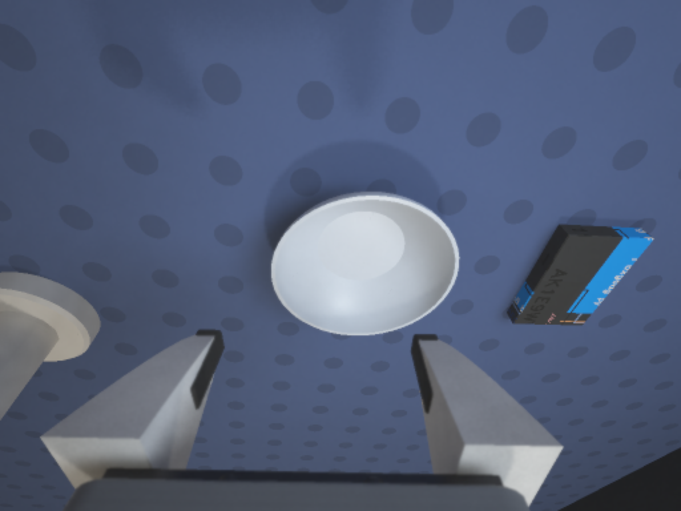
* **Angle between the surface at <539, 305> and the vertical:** 90°
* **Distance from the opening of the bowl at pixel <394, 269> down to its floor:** 31 mm
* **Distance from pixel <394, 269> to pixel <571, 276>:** 135 mm
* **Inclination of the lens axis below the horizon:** 50°
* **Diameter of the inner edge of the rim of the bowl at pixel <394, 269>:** 118 mm
